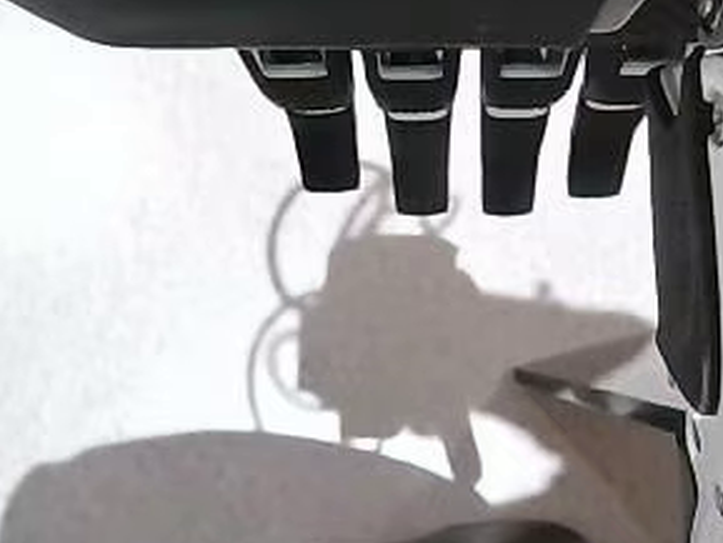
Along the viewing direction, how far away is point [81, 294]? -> Around 49.9 cm.
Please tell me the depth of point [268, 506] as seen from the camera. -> Around 48.0 cm.
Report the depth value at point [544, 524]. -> Around 47.9 cm.
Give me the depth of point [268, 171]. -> Around 51.6 cm.
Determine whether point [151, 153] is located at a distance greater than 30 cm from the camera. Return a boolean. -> True
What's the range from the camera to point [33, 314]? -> Around 49.6 cm.
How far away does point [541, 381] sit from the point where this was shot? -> Around 49.0 cm.
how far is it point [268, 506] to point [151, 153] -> Around 22.3 cm.
